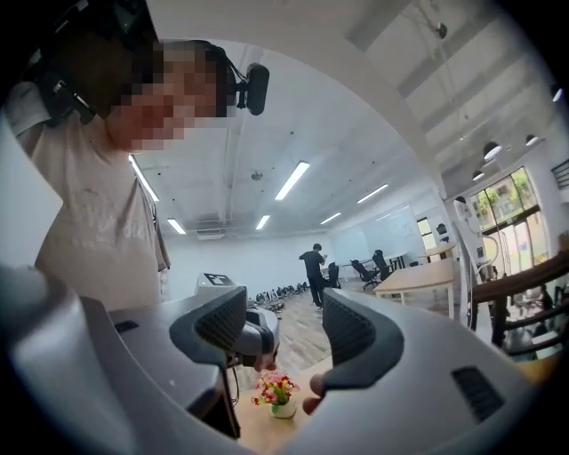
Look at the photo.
Could you work out the distance between the spot at pixel (329, 187) and the spot at pixel (252, 188)?
1: 2.61 m 2: 5.73 m
Answer:
1: 2.61 m
Could you work out the distance between the spot at pixel (269, 280) and the spot at pixel (230, 225)?
1: 0.31 m 2: 0.64 m 3: 2.83 m 4: 1.35 m
Answer:
3: 2.83 m
Could you work out the distance between the spot at pixel (381, 180) and the spot at pixel (284, 271)?
1: 12.25 m 2: 18.51 m 3: 5.37 m 4: 8.11 m
Answer:
3: 5.37 m
the spot at pixel (269, 280) further than 3 m from cam
1: Yes 2: No
Answer:
1: Yes
If I'm looking through this camera, how far away is the spot at pixel (284, 271)?
1: 5.86 m 2: 11.11 m
Answer:
1: 5.86 m
The spot at pixel (230, 225) or the spot at pixel (337, 163): which one is nearer the camera?
1: the spot at pixel (230, 225) 2: the spot at pixel (337, 163)
Answer:
2: the spot at pixel (337, 163)
Give me the depth of the spot at pixel (252, 188).
1: 3.67 m 2: 2.26 m
Answer:
1: 3.67 m
Does the spot at pixel (329, 187) sit beyond the 9 m mark from the camera?
1: No 2: Yes
Answer:
1: No
